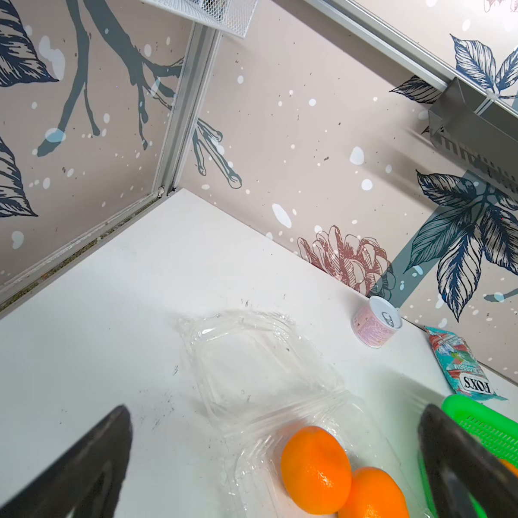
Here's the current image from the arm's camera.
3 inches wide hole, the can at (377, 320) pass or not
no
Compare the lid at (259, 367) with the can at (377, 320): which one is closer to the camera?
lid
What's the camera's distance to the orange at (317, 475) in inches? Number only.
11.4
